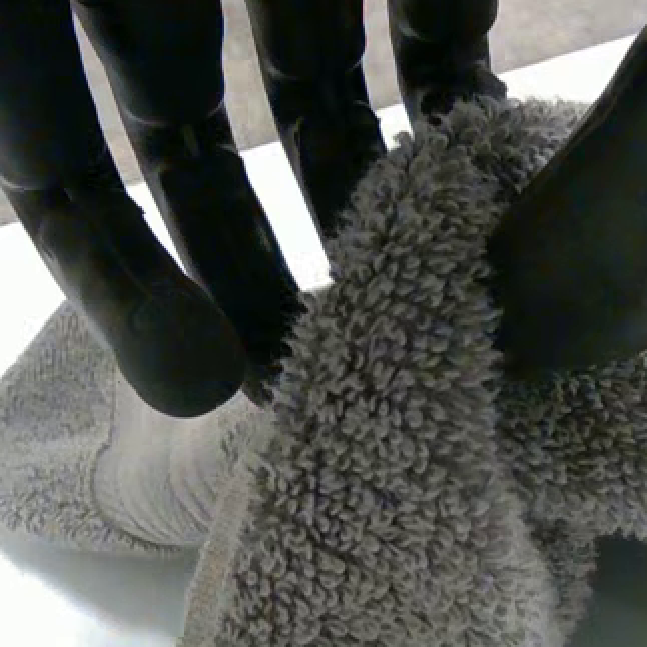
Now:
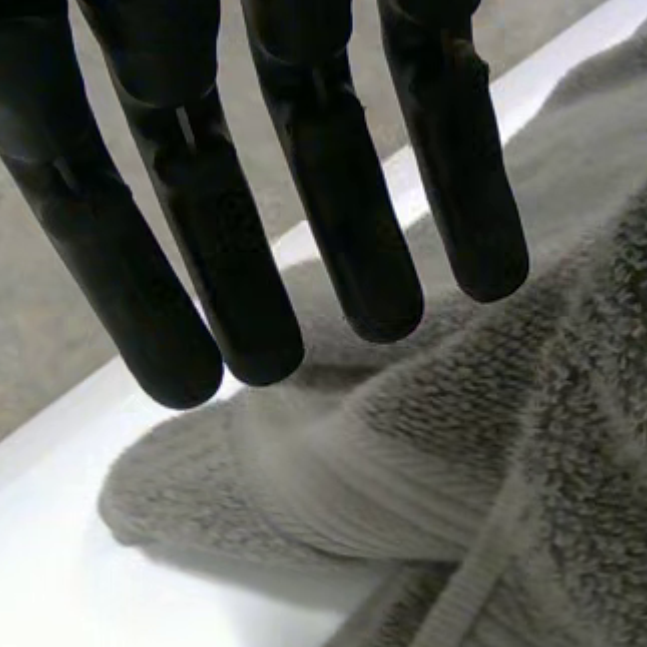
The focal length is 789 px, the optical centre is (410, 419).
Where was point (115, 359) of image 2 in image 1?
out of view
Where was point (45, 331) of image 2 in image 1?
out of view
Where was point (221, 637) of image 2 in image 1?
out of view
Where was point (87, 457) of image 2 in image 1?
out of view
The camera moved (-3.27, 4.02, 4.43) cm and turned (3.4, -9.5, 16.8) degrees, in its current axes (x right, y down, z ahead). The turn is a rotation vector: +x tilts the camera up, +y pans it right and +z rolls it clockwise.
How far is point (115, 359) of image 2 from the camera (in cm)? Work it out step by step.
Match in image 1: out of view, so can't triangulate
Depth by eye ≈ 66.2 cm
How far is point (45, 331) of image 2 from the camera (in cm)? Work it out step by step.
Match in image 1: out of view, so can't triangulate
Depth by eye ≈ 65.2 cm
